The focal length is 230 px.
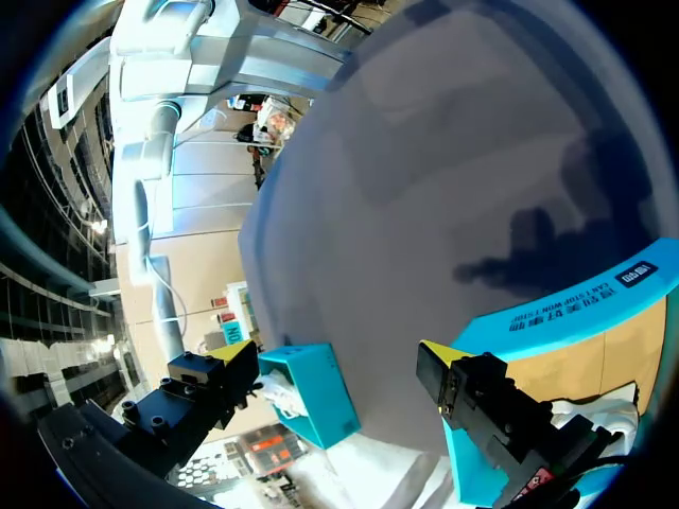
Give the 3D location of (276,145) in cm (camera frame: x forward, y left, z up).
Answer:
(229.2, 71.1, 132.0)

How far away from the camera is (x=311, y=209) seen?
0.592 m

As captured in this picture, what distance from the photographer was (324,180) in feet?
1.747

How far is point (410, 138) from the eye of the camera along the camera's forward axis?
1.100 ft

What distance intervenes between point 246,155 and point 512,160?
10.331 ft

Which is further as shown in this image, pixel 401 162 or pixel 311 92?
pixel 311 92

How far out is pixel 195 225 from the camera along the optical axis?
202.5 centimetres

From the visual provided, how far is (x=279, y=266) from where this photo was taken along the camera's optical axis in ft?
2.610

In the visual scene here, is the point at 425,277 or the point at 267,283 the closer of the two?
the point at 425,277

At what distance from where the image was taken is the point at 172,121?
1.515ft

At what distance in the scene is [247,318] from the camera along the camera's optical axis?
1934 mm

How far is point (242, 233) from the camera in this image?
1124 millimetres

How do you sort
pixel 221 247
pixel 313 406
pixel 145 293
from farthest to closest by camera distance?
1. pixel 221 247
2. pixel 145 293
3. pixel 313 406

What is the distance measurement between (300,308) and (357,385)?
304mm

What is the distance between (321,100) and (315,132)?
0.098 meters

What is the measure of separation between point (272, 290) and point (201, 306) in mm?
1626

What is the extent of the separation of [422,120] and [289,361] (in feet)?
1.959

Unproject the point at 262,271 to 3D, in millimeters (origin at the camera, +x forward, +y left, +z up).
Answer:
(942, 328, -54)

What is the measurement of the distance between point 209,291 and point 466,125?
2.433 m

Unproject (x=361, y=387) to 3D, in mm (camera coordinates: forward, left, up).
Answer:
(520, -62, -336)

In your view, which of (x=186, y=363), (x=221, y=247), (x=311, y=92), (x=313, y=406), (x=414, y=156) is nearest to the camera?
(x=186, y=363)

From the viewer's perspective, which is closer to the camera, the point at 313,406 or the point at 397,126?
the point at 397,126

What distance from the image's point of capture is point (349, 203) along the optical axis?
47.6 cm
